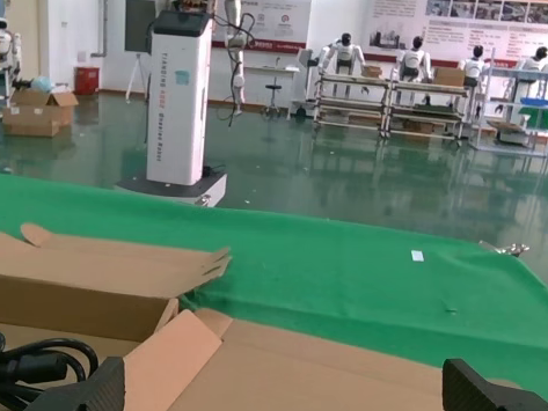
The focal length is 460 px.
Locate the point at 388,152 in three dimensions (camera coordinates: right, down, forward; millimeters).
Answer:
(1255, -589, 5032)

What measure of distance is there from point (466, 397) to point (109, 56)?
24.436 ft

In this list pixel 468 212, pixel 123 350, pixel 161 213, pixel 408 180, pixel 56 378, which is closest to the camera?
pixel 56 378

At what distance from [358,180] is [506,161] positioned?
7.009ft

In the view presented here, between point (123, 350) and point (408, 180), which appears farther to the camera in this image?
point (408, 180)

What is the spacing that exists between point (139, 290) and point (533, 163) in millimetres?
5489

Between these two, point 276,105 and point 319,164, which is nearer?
point 319,164

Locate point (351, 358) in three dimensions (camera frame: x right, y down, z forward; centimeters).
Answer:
(7.5, 14.9, 45.5)

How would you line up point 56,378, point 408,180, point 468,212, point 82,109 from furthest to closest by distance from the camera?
1. point 82,109
2. point 408,180
3. point 468,212
4. point 56,378

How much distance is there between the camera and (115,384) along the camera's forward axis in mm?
145

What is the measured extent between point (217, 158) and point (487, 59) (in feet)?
13.07

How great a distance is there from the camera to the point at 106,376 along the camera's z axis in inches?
5.52

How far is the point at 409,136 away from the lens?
5.84m

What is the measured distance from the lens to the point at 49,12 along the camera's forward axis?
5.80 meters

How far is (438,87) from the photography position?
544.3cm

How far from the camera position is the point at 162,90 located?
95.18 inches

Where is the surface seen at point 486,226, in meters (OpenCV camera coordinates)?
(1.450, 0.140, 3.190)

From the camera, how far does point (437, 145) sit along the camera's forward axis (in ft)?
18.11

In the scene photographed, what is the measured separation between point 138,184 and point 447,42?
198.80 inches

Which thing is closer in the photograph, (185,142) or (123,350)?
(123,350)

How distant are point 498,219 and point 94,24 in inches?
239.83

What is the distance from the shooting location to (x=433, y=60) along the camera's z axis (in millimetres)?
6090

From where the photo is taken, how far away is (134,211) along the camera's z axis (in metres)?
0.78
